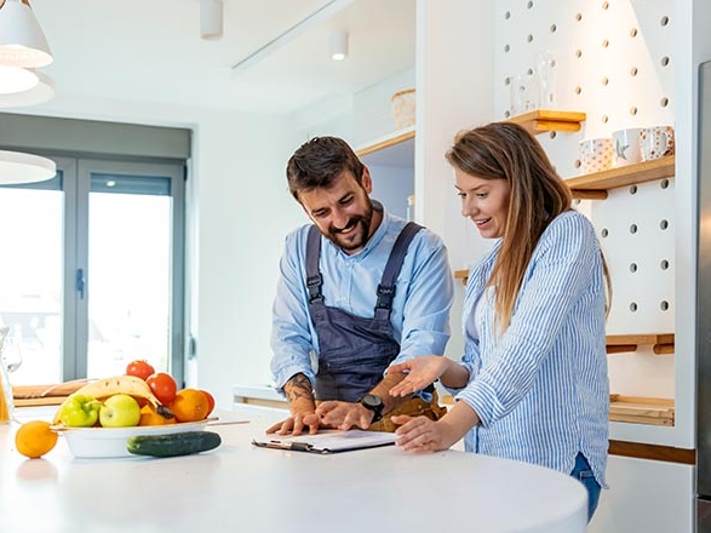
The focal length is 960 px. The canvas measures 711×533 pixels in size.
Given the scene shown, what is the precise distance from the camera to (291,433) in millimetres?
1800

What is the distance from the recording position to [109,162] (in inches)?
269

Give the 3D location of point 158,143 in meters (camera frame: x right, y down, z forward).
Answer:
(-1.42, -0.89, 6.85)

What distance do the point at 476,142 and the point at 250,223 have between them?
16.6 ft

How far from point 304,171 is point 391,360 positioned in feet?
1.68

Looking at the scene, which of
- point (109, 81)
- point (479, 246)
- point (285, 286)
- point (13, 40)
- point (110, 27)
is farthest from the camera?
point (109, 81)

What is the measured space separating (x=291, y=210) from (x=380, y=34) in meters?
2.46

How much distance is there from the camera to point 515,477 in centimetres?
133

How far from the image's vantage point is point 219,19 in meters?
4.46

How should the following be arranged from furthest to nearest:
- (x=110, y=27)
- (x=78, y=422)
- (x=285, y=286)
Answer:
(x=110, y=27)
(x=285, y=286)
(x=78, y=422)

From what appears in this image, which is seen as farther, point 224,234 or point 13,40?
point 224,234

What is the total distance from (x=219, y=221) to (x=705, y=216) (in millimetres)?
4841

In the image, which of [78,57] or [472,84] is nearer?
[472,84]

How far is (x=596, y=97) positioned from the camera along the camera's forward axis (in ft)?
10.2

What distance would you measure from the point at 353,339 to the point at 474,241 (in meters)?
1.25

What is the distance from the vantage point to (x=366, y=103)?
587 cm

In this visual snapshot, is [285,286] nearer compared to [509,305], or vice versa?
[509,305]

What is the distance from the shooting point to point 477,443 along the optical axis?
1833 mm

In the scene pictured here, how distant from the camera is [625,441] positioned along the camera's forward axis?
242 centimetres

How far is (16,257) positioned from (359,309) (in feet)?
15.8

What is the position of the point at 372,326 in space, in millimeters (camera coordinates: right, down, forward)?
(41, 146, 2341)

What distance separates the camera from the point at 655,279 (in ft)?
9.21

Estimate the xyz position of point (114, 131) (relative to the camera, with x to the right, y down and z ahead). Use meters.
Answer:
(-1.71, -0.96, 6.72)
